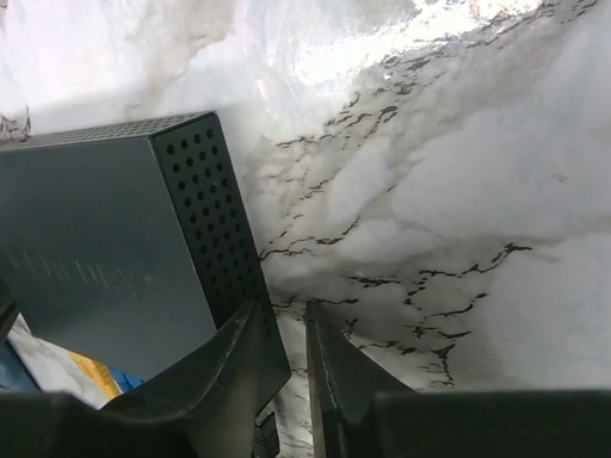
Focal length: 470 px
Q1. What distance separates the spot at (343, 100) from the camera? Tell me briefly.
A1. 11.3 cm or so.

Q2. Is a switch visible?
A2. Yes.

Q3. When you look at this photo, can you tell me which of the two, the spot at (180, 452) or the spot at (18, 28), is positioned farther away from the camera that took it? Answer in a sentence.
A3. That's the spot at (18, 28).

